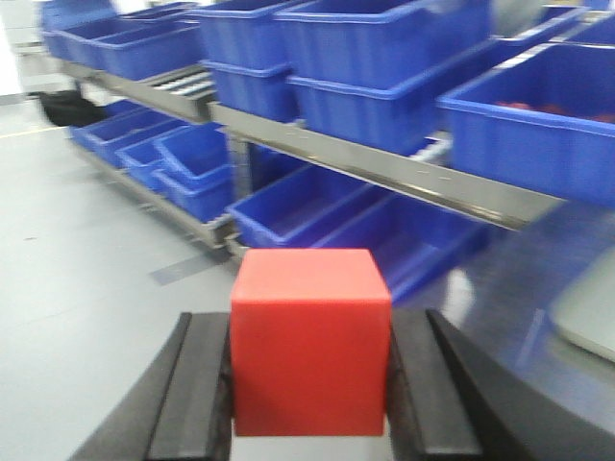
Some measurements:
Would you say point (297, 294) lies more than 0.2 m from where the camera is? Answer in JSON.
Answer:
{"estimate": false}
Let me know the depth of point (497, 329). Measure in m. Answer in JSON.
Answer:
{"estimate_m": 0.512}
What is the Euclidean distance between point (497, 329) and point (209, 213)? Measure in m. Answer in JSON.
Answer:
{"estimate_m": 1.630}
What's the z-distance of point (345, 329) from the camera? Measure in m. Answer in JSON.
Answer:
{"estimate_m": 0.102}
